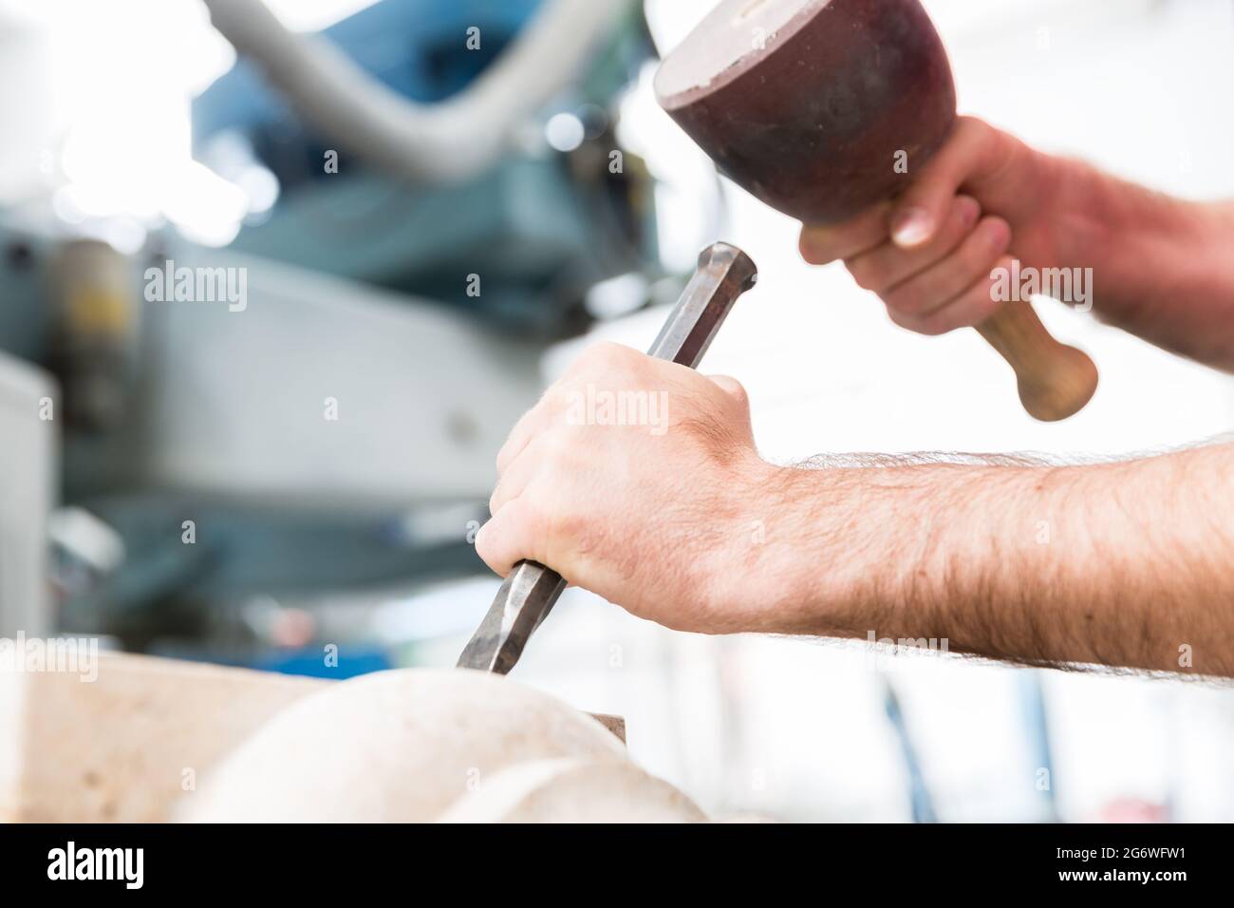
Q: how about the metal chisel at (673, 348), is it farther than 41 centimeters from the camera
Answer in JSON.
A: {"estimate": true}
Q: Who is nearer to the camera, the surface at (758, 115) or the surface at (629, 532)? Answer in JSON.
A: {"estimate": "surface at (629, 532)"}
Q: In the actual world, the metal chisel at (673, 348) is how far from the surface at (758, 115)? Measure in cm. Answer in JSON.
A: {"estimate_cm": 10.6}
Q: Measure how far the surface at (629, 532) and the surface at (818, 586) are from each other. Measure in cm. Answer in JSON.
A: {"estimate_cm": 7.1}
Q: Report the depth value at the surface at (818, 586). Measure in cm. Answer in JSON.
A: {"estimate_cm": 62.7}
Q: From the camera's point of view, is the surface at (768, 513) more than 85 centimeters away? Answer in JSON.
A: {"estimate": false}
